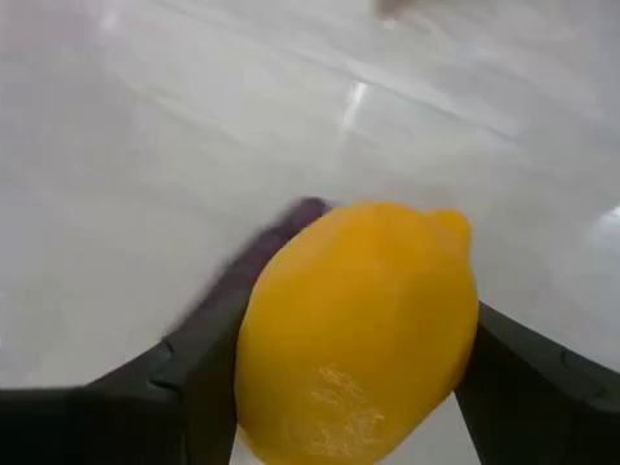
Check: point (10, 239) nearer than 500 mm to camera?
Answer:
yes
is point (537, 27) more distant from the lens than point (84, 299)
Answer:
no
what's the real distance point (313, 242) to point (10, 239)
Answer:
206 mm
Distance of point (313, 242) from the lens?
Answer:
85 mm
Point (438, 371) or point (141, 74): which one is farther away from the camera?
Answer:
point (141, 74)
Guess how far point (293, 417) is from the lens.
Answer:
74 mm
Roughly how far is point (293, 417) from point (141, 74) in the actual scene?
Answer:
179 mm
